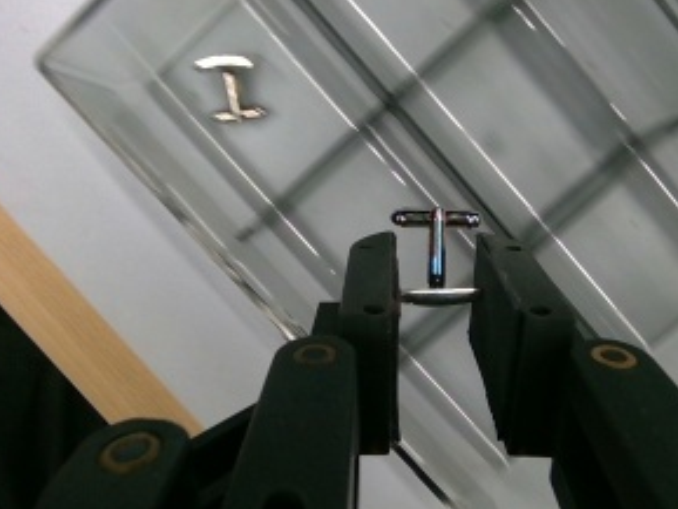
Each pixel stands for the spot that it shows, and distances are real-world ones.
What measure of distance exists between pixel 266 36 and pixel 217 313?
3.63 inches

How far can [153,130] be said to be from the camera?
173 mm

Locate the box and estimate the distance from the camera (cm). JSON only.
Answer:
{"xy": [620, 212], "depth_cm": 16.0}

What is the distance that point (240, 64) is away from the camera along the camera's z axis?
0.545ft

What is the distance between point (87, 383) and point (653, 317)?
0.697ft

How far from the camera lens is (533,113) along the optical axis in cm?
15.9

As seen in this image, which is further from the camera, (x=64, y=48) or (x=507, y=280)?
(x=64, y=48)

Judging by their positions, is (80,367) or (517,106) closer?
(517,106)

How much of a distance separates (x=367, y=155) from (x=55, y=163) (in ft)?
0.339

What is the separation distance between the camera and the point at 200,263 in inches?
6.99

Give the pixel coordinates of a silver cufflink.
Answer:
[435, 252]

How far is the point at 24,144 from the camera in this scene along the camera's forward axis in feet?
0.584

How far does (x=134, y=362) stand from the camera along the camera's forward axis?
0.206m

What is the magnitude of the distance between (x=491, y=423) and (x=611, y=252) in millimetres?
72

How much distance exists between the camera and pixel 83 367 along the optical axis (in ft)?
0.684

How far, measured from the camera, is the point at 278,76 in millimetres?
165

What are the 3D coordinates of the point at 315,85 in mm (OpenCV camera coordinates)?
(-7, -54, 165)

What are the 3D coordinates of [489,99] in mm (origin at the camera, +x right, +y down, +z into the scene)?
(48, -50, 159)

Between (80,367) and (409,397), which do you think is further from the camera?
(80,367)
